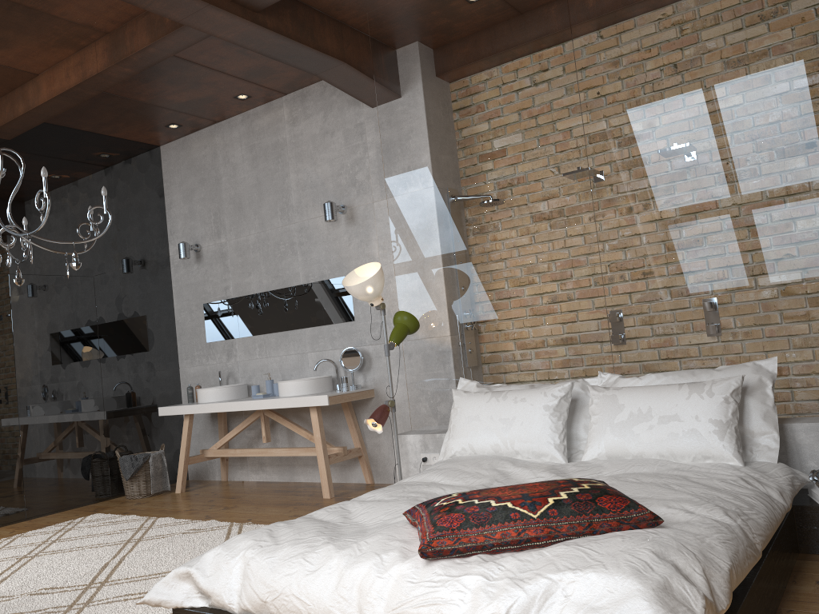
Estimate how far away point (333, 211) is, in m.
5.701
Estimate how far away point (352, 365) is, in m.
5.604
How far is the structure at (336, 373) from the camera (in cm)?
576.7
